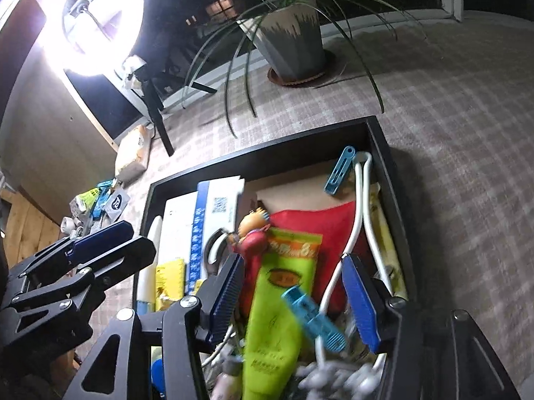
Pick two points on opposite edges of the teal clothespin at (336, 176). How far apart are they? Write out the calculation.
Real size: about 5.8 cm
Opposite edges: (328, 194), (352, 147)
Apparent size = sqrt((352 - 328)^2 + (194 - 147)^2) = 53 px
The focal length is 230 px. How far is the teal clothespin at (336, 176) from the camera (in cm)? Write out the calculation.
Distance = focal length * real size / apparent size = 230 * 5.8 / 53 = 25.2 cm
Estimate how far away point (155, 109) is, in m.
0.359
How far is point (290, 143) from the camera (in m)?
0.245
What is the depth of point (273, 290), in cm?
16.0
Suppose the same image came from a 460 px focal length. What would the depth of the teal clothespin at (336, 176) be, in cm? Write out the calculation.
Distance = focal length * real size / apparent size = 460 * 5.8 / 53 = 50.3 cm
